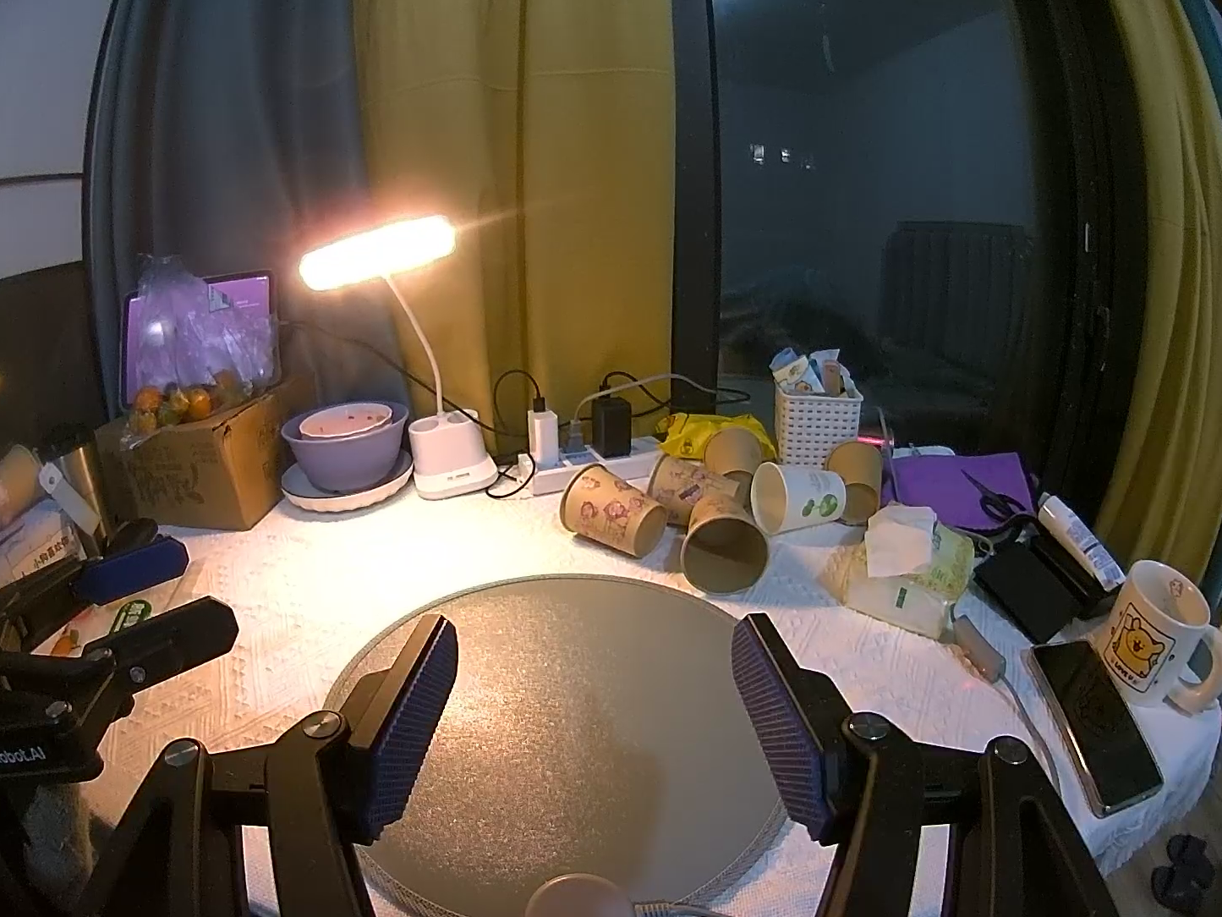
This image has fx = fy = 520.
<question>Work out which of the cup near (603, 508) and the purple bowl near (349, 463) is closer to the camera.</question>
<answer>the cup</answer>
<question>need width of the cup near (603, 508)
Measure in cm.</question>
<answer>5.9 centimetres</answer>
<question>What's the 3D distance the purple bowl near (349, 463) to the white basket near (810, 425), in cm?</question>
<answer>53.1 centimetres</answer>
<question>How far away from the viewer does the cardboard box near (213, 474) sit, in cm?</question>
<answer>46.8 centimetres</answer>
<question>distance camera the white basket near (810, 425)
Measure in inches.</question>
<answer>22.2 inches</answer>
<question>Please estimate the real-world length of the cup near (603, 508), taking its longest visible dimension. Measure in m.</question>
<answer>0.098 metres</answer>
